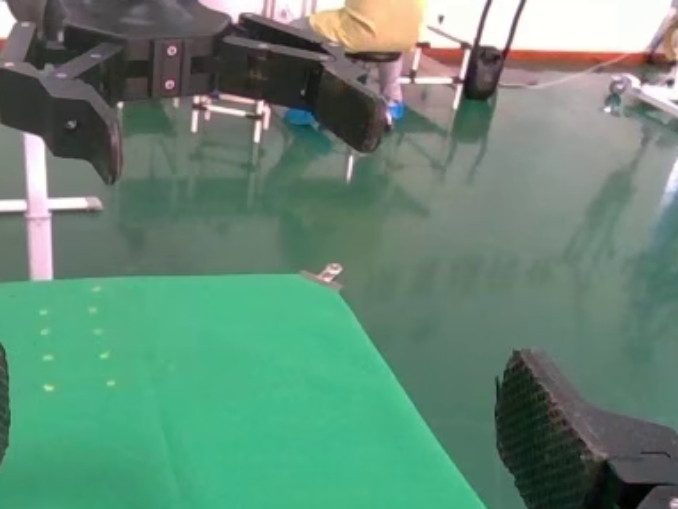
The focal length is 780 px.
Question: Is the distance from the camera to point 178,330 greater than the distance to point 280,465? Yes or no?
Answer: yes

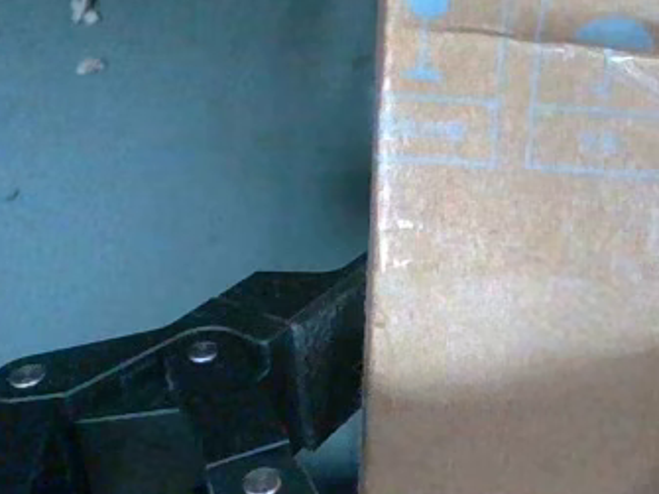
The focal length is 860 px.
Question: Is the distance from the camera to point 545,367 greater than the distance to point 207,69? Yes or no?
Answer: no

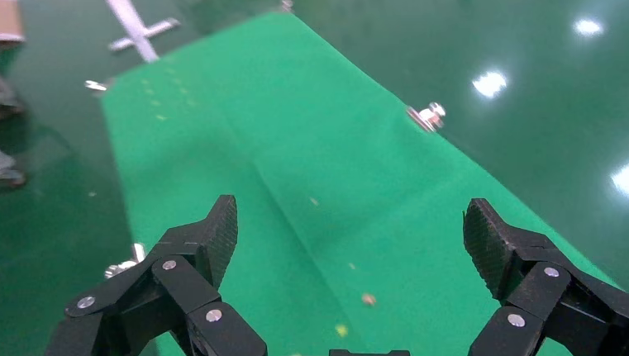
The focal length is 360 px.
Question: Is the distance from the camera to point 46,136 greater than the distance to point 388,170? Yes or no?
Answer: yes

